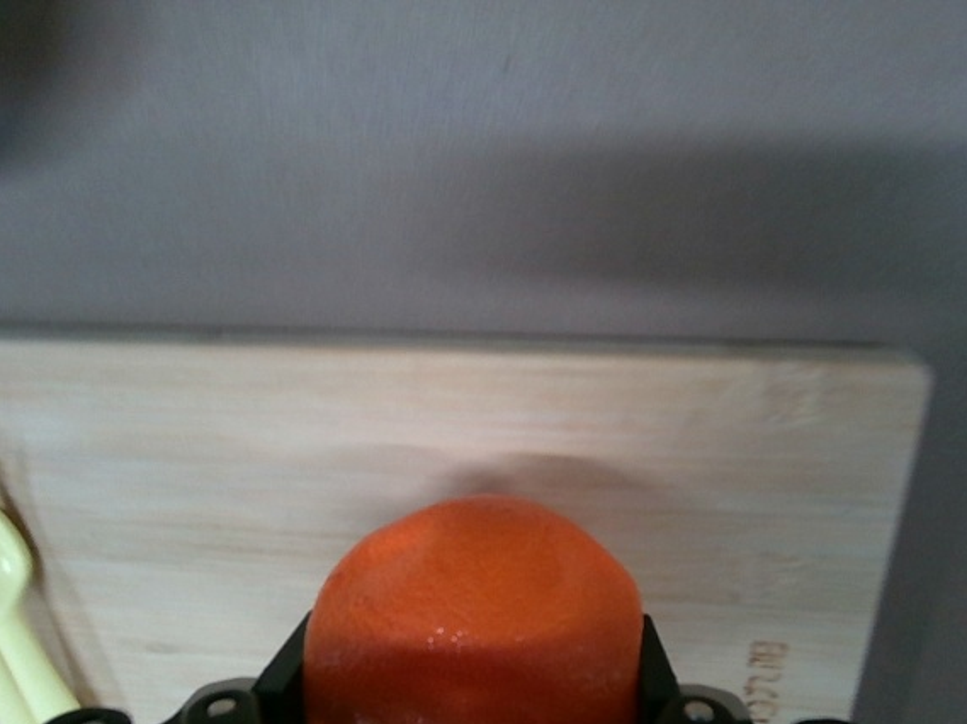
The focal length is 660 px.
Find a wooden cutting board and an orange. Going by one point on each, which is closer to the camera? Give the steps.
Wooden cutting board: pixel (192, 480), depth ≈ 19.2 cm
Orange: pixel (471, 646), depth ≈ 12.0 cm
Depths: 12.0 < 19.2
Answer: orange
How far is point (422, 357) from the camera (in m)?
0.169
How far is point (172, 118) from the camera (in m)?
0.166
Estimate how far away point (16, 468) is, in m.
0.199
